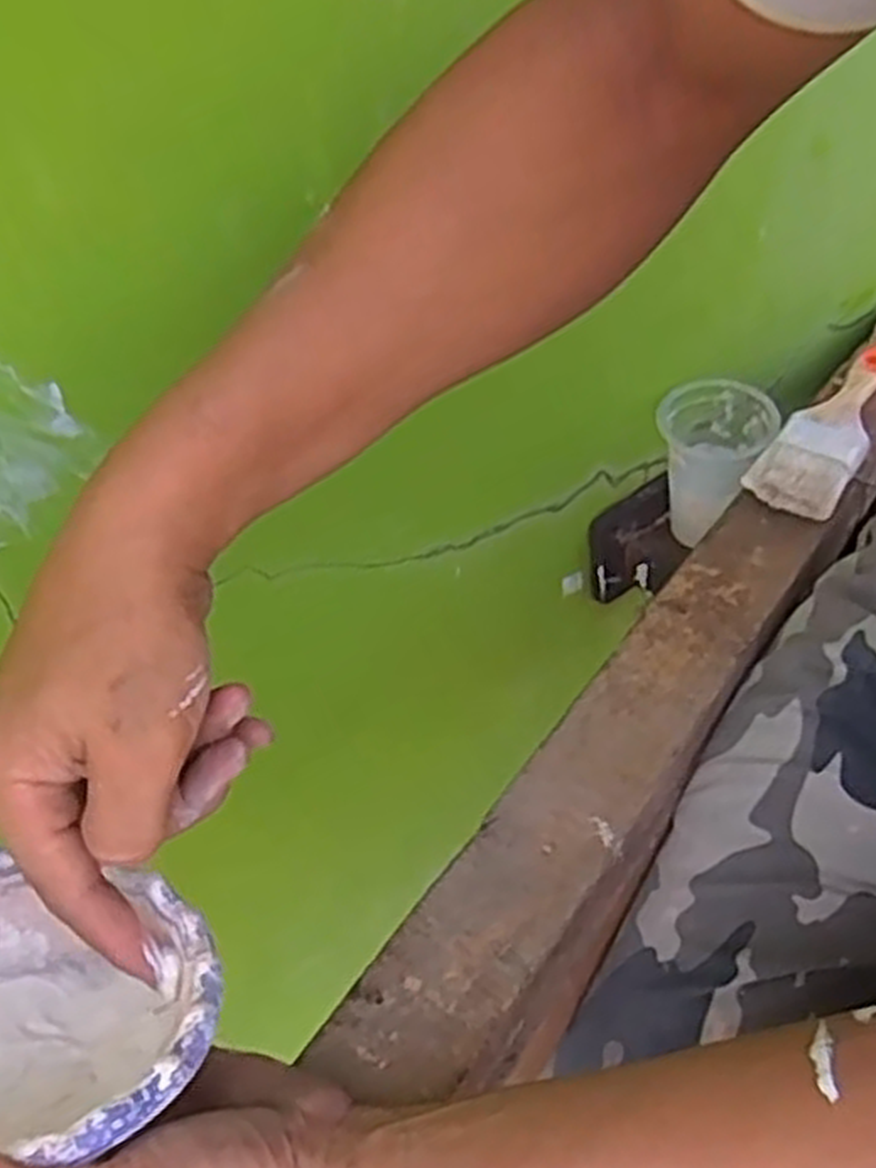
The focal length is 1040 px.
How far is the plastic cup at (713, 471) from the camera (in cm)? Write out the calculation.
Edge pixels: (764, 392), (672, 535)
True span ≈ 10.7 cm
Apparent span = √((764 − 672)² + (535 − 392)²) = 170 px
Depth = focal length × true span ÷ apparent span = 1040 × 10.7 ÷ 170 = 65.5 cm
